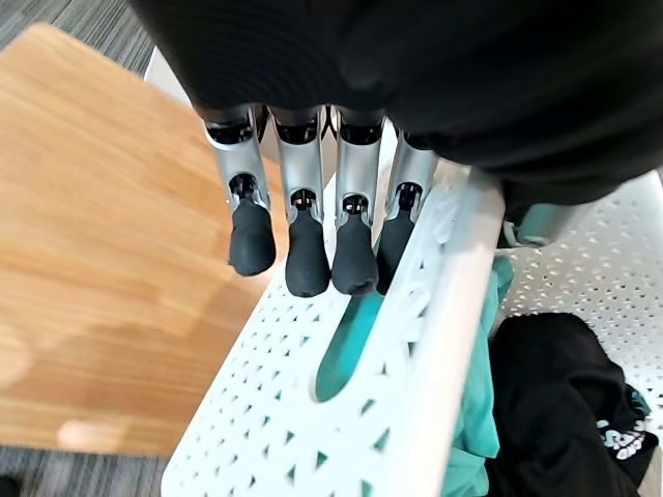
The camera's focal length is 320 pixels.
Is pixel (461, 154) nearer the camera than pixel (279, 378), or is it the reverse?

pixel (461, 154)

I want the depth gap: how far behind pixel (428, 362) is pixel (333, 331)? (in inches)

2 inches

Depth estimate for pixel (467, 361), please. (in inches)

3 inches

